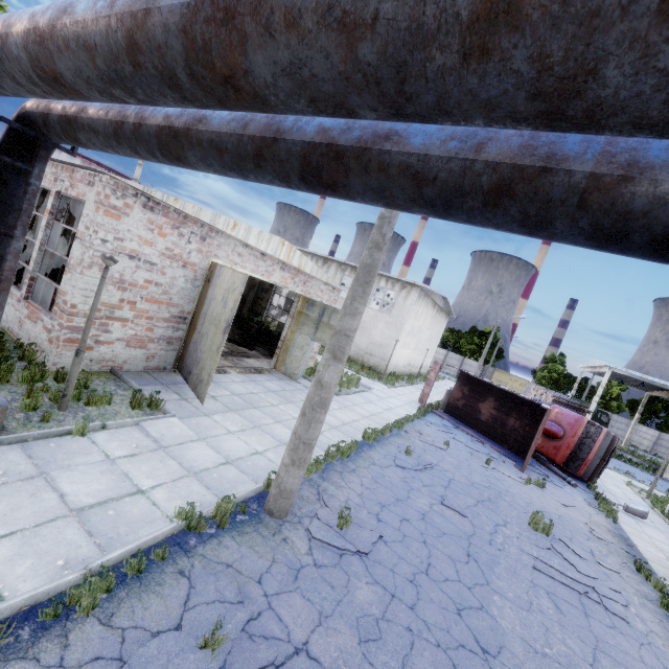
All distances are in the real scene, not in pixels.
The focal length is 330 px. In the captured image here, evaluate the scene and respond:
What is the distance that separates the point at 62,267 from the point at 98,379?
6.78 metres

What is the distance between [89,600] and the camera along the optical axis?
358cm

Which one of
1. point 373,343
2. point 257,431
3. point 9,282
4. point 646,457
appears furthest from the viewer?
point 646,457

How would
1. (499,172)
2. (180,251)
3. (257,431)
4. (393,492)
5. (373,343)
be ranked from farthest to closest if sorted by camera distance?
(373,343), (180,251), (257,431), (393,492), (499,172)

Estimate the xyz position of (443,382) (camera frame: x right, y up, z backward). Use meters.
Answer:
(13.64, -5.94, -41.78)

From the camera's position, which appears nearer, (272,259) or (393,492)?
(393,492)

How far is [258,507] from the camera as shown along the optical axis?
20.5 feet

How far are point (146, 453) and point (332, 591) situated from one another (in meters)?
4.28

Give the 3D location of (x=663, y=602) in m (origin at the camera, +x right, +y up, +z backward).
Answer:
(7.92, -6.46, -8.05)

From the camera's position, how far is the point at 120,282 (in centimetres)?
897

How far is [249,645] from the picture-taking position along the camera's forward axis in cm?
384

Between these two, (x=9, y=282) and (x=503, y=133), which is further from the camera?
(x=9, y=282)

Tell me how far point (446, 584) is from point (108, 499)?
5961 millimetres

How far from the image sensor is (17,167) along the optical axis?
16.9 ft

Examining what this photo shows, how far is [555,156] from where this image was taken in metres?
1.69

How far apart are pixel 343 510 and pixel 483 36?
718 centimetres

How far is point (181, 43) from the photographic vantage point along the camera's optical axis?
1.60 meters

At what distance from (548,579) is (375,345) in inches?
833

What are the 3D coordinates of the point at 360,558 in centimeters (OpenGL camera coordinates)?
(45, -397, -593)

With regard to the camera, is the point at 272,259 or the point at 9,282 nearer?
the point at 9,282

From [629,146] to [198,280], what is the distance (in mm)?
11096

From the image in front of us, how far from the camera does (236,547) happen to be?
17.0 ft

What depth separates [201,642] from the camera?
3.71 m
